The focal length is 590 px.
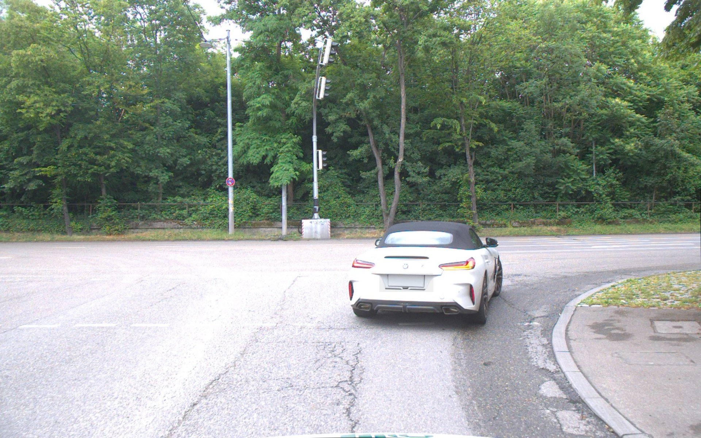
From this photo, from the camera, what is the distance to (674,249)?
19.9 m

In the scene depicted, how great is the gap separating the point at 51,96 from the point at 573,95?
25.8m

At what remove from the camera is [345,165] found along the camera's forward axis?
34.6 m

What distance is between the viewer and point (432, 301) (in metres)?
7.13

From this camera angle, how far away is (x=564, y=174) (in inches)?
1280

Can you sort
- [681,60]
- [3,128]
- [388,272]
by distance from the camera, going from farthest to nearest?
[3,128] → [681,60] → [388,272]

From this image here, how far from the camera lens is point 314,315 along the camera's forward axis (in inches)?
344

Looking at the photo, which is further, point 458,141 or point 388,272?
point 458,141

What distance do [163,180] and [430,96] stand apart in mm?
14711

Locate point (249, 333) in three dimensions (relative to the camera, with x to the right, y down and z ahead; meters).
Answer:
(-1.35, 1.42, 7.45)

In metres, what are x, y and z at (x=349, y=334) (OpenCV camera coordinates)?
(-0.08, 1.42, 7.40)

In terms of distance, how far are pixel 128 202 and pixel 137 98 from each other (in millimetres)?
5905

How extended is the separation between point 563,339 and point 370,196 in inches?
1010

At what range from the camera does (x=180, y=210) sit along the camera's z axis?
3169cm

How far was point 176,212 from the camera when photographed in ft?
104

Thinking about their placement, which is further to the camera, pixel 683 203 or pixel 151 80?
pixel 683 203

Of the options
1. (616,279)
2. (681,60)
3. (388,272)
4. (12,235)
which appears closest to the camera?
(388,272)

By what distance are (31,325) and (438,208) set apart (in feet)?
84.5

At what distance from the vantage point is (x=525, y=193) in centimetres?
3210

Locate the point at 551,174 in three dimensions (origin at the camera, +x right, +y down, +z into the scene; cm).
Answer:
(1075, -215, 3240)

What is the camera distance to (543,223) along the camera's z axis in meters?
31.7

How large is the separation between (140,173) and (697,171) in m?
30.2

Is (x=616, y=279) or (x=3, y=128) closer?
(x=616, y=279)
